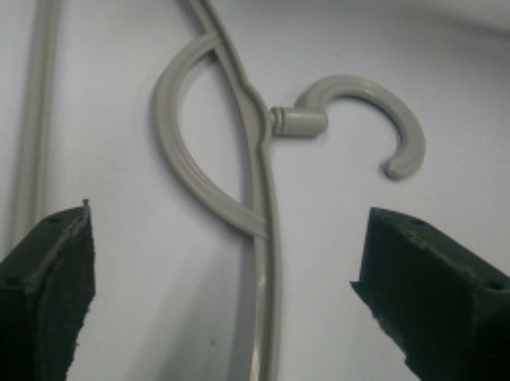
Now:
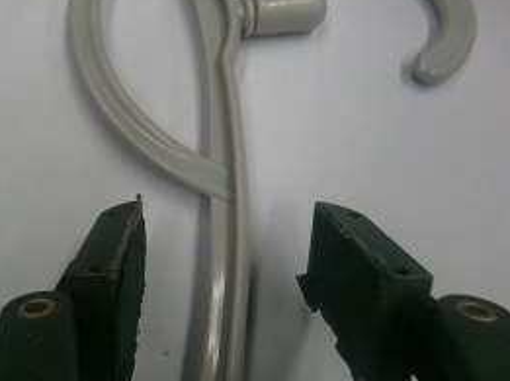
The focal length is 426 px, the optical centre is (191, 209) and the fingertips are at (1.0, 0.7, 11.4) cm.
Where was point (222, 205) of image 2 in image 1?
[262, 243]
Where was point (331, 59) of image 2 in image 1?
[331, 157]
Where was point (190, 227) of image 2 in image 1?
[237, 259]
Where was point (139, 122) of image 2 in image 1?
[202, 179]
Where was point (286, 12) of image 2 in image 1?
[302, 121]
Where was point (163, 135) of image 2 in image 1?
[219, 191]
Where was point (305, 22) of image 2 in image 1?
[315, 129]
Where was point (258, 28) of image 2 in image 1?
[284, 129]
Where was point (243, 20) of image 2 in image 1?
[274, 123]
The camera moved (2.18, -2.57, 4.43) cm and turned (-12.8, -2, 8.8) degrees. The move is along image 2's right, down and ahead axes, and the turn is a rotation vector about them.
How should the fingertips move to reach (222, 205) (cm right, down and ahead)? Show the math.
In image 1: (262, 243)
Lens distortion: small
With the camera's turn undone = (262, 243) rotated by (12.8, 2, -8.8) degrees = (275, 135)
Shift in y = 135 - 205 = -70 px
Pixels from centre = 135 - 209 = -74 px
Depth = (focal length * move down - pixels from centre * move ahead) / shift = (426 * (-2.57) - (-74) * 4.43) / (-70) = (-1094.82 - (-327.82)) / (-70) = -767 / (-70) = 11.0 cm
Right of the camera = (x - centre x) * depth / focal length = (222 - 191) * 11.0 / 426 = 0.8 cm
Down from the camera = (y - centre y) * depth / focal length = (205 - 209) * 11.0 / 426 = -0.1 cm
Offset = (right, down, depth) - fingertips = (0.8, -0.1, 11.0) - (1.0, 0.7, 11.4) = (-0.2, -0.8, -0.4) cm
Would closing now pinch that exact spot? yes
